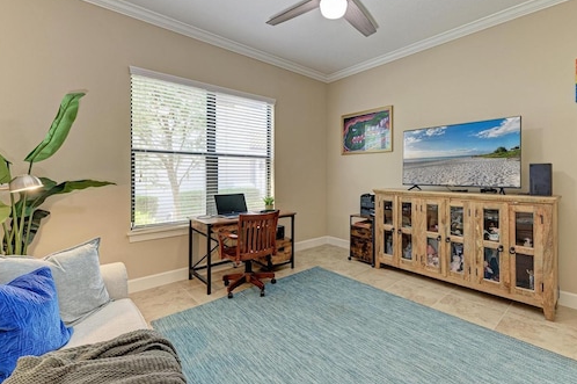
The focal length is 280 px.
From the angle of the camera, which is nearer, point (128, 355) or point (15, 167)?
point (128, 355)

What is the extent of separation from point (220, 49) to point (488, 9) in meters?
3.04

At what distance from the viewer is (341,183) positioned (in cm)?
460

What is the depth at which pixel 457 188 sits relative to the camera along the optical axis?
10.2 feet

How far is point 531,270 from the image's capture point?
7.60ft

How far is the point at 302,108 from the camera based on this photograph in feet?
14.4

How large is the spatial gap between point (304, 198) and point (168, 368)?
11.3 ft

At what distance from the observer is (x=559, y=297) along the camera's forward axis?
2.49 metres

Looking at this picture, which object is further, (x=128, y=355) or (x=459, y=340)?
(x=459, y=340)

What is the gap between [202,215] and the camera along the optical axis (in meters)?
3.53

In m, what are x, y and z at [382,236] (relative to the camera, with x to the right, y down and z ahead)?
(1.22, 0.54, 3.49)

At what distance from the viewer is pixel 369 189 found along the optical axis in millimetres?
4191

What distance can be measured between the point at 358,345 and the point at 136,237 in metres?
2.41

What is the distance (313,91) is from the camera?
4.53 meters

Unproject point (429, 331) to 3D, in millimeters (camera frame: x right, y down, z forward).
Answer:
(1124, 1084, 2190)

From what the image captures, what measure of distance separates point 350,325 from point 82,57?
11.2ft

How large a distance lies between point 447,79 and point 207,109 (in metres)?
2.96

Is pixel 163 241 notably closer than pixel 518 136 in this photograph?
No

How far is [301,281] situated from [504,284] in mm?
1995

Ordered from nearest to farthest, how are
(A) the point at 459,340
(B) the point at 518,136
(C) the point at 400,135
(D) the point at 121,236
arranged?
(A) the point at 459,340
(B) the point at 518,136
(D) the point at 121,236
(C) the point at 400,135

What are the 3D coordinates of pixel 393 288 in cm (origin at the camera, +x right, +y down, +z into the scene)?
(115, 102, 300)

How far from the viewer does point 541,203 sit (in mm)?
2202

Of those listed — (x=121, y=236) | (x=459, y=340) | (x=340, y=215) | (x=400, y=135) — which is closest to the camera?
(x=459, y=340)
